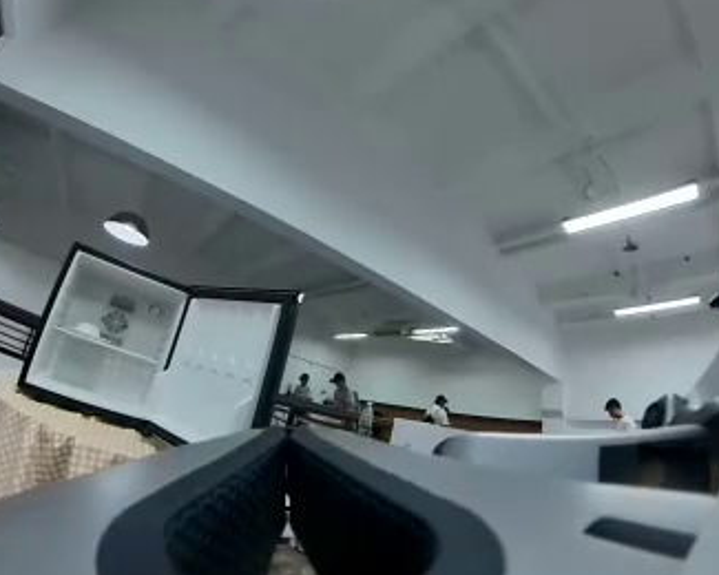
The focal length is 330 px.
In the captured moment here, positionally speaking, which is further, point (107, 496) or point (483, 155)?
point (483, 155)

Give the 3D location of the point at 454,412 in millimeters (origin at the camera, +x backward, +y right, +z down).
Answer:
(-5878, 1719, 2185)

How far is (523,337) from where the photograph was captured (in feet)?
15.50

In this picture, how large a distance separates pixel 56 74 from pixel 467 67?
311.1 cm

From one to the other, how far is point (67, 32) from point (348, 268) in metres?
2.85

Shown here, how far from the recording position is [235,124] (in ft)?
7.19

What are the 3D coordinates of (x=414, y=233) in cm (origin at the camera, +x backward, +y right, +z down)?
(-340.1, 56.1, -53.8)

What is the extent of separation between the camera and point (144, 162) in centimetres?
175.0

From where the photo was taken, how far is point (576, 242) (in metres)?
4.16

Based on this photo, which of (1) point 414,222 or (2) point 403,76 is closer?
(2) point 403,76

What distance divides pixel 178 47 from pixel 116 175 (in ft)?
6.13

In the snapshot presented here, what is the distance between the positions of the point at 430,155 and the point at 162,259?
391.3 centimetres

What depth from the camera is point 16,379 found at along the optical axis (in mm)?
698

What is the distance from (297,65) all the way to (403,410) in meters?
5.41

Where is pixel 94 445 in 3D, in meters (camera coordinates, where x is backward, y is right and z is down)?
(-0.559, -0.568, 0.372)

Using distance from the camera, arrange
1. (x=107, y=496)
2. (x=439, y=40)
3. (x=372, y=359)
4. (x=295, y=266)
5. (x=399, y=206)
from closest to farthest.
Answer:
(x=107, y=496) → (x=439, y=40) → (x=399, y=206) → (x=295, y=266) → (x=372, y=359)

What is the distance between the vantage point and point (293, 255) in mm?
4352

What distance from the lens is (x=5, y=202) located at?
9.678ft

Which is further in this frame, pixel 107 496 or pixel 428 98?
pixel 428 98

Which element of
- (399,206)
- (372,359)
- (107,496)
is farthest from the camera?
(372,359)

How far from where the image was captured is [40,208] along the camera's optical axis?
321.2 centimetres

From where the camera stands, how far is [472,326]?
3.80 meters

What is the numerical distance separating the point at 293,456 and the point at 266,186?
2.40m
